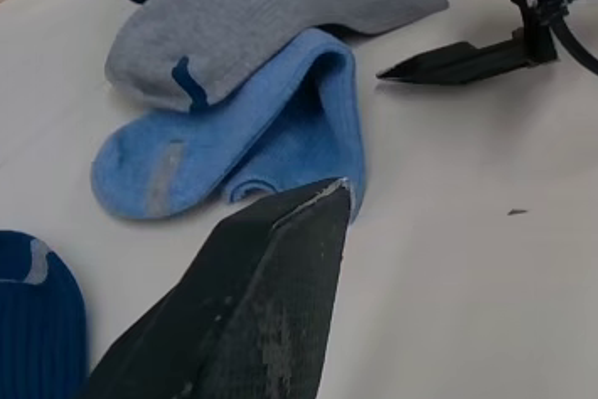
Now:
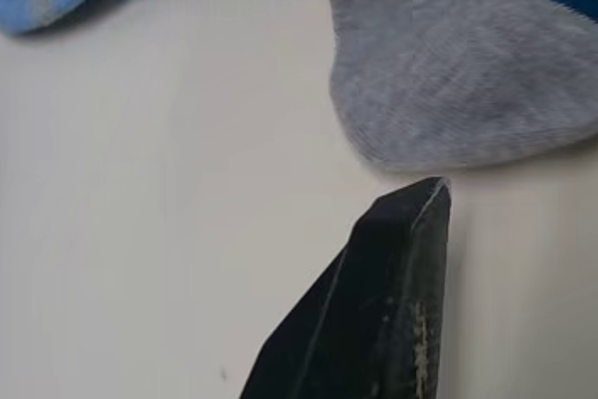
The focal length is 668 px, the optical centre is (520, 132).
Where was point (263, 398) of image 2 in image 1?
on the gripper
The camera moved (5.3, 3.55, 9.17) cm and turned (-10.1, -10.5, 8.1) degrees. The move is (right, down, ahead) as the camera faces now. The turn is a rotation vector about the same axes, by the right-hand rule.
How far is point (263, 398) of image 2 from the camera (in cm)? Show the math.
In image 1: it moves with the camera, so can't triangulate
Depth ~ 6.1 cm
